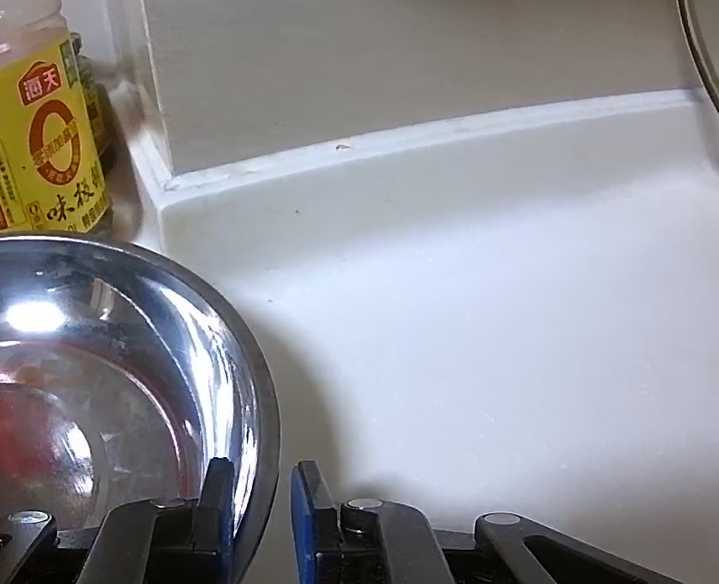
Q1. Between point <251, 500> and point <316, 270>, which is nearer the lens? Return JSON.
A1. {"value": "point <251, 500>"}

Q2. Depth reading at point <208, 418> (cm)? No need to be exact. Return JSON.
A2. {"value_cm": 17}

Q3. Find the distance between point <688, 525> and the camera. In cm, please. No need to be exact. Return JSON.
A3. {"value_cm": 19}

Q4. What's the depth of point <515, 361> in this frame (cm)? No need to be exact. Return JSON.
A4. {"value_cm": 26}

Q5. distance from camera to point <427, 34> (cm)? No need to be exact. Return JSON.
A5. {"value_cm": 28}

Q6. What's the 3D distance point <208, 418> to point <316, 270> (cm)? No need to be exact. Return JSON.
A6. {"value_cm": 14}

